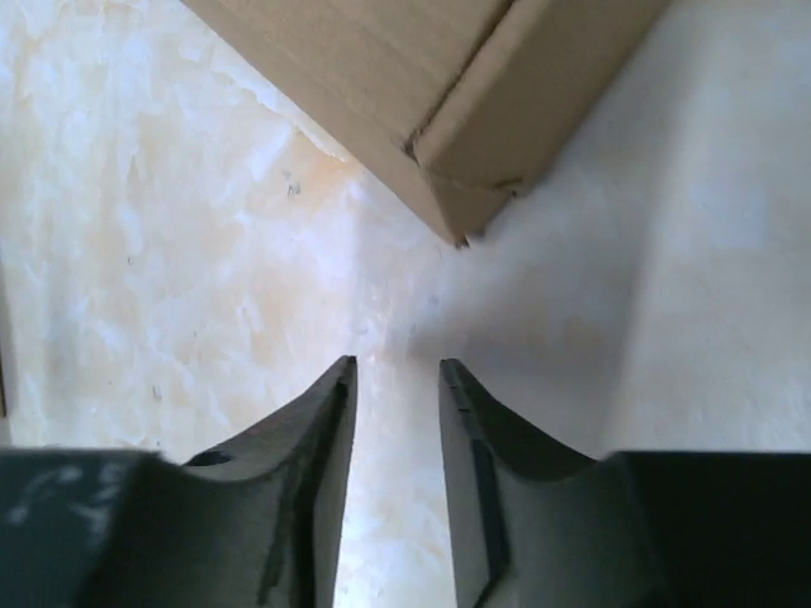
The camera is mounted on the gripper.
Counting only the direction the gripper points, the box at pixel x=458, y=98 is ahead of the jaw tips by 11mm.
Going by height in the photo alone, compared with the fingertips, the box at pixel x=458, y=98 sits higher.
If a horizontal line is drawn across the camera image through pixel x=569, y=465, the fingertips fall above it.
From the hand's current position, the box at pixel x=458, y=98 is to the right.
